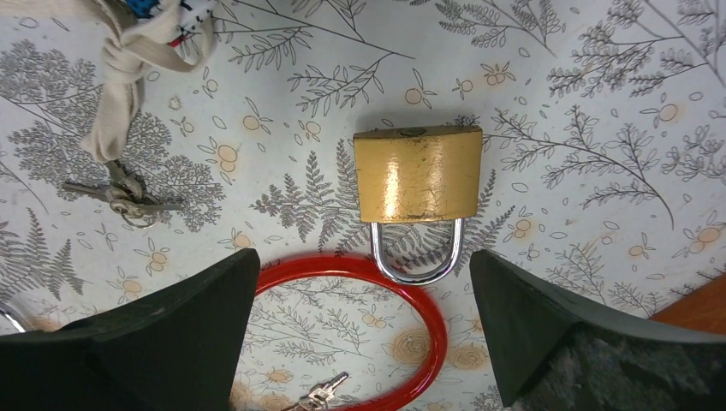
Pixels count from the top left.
**Does the brass padlock surpass 0.2 m in width? Reply YES or NO.**
NO

**What is the distance between the camera and the brass padlock? Use m. Digits only.**
0.190

